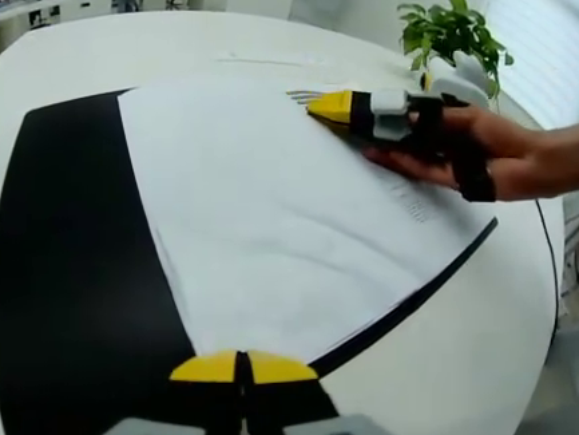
- camera depth of pixel (257, 253): 15.9 cm.
- distance between pixel (245, 284) and pixel (86, 269): 8.8 cm.
- pixel (52, 62) depth from viewpoint: 28.5 cm.
- pixel (334, 68) camera range: 51.4 cm.
- distance from pixel (52, 62) to pixel (334, 68): 52.8 cm.
- pixel (396, 276) ↔ pixel (257, 253) distance: 9.3 cm.
- pixel (337, 143) range from camera: 26.6 cm.
